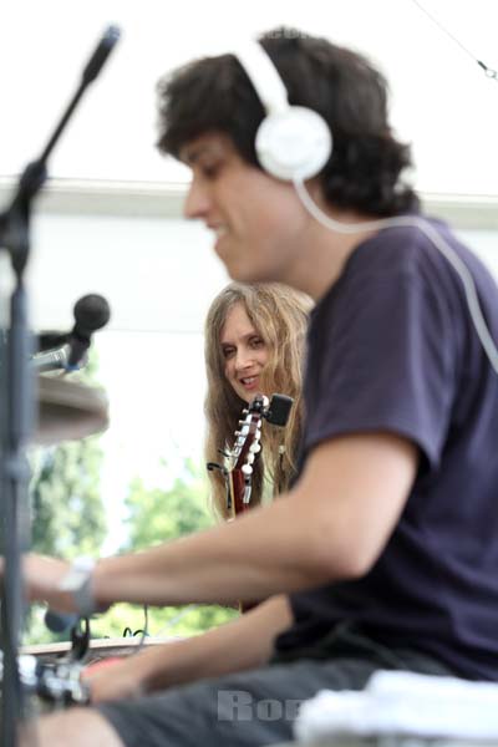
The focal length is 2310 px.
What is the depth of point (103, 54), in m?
1.727
